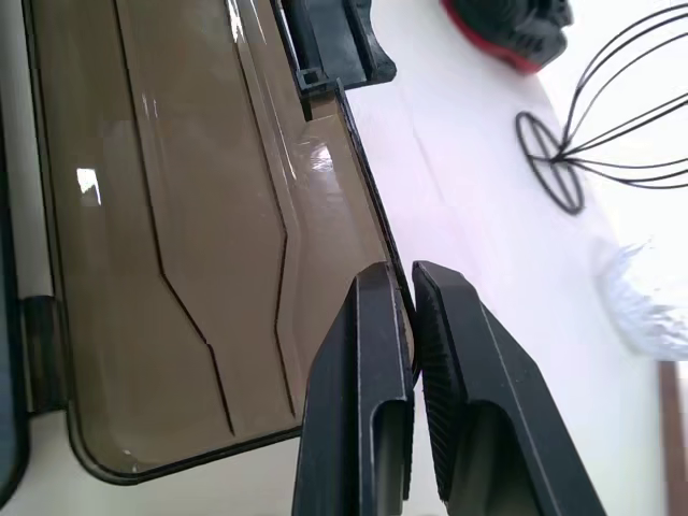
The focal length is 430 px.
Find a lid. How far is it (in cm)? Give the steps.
Pixel: (216, 217)
Opposite edges: (56, 244), (380, 210)
Apparent size = sqrt((380 - 56)^2 + (244 - 210)^2) = 326 px
Actual size: about 8.8 cm
Distance = focal length * actual size / apparent size = 430 * 8.8 / 326 = 11.6 cm
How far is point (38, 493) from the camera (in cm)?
9.8
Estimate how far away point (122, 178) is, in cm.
11.9
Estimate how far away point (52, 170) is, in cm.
11.8
